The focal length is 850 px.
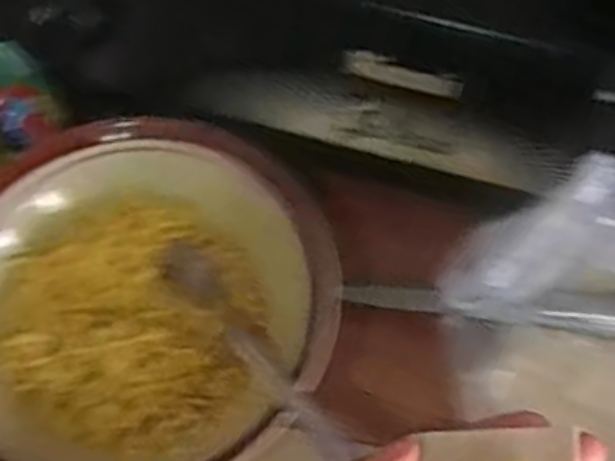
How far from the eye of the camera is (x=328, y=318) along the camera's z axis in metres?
0.368

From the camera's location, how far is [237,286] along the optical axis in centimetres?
40.9

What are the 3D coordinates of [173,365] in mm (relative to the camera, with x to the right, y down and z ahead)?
(-59, 60, 384)

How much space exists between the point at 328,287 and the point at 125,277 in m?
0.100

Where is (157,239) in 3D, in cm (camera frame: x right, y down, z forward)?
(-7.1, 0.5, 41.5)

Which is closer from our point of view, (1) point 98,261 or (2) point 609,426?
(2) point 609,426

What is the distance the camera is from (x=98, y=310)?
39.5 centimetres

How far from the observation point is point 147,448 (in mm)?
375

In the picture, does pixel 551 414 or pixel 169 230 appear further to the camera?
pixel 169 230

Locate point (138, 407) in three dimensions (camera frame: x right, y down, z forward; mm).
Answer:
(-74, 78, 379)

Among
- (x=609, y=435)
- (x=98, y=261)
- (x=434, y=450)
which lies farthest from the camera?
(x=98, y=261)

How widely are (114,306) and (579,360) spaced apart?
211 millimetres

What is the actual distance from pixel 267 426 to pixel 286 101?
158 mm

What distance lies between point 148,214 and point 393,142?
0.404 ft

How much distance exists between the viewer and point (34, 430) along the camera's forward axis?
37.7 centimetres

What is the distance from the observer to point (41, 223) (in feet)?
1.337

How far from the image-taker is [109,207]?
0.416m

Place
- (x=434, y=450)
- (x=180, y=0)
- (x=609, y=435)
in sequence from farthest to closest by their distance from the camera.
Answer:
(x=180, y=0) → (x=609, y=435) → (x=434, y=450)

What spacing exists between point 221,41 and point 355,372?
30.7cm

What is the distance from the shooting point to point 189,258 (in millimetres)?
414

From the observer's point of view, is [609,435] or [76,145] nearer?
[609,435]

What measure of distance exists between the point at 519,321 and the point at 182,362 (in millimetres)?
153

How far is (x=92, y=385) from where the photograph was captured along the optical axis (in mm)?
382
